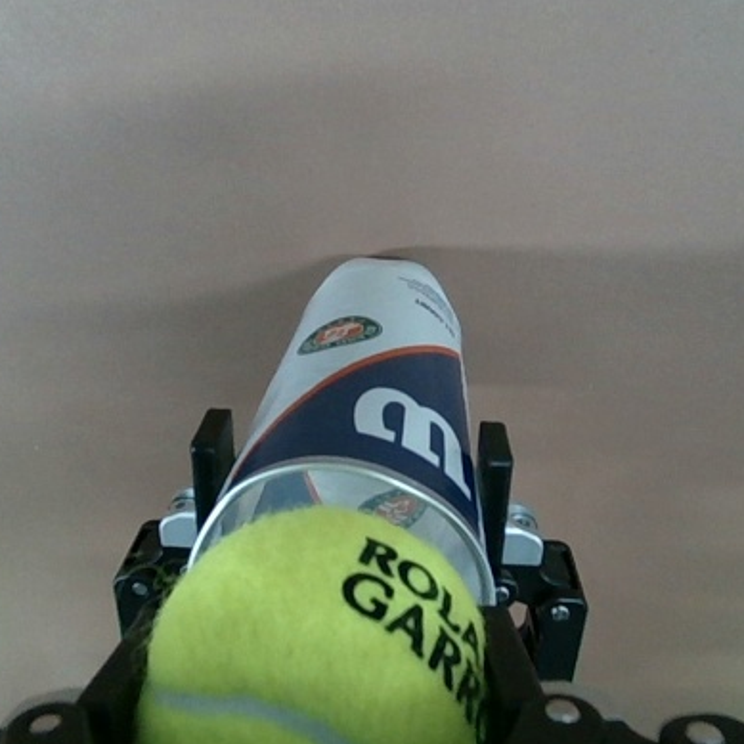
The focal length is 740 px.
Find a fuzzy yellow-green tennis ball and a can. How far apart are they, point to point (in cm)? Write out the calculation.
Fuzzy yellow-green tennis ball: pixel (316, 679), depth ≈ 10.7 cm
Can: pixel (358, 429), depth ≈ 17.5 cm
Gap in the image plane ≈ 3.1 cm
Depth gap = 17.5 − 10.7 = 6.8 cm
Straight-line distance = √(gap in the image plane² + depth gap²) = √(3.1² + 6.8²) = 7.5 cm
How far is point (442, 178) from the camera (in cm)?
33.8
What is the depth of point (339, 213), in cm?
35.2
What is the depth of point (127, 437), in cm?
42.7
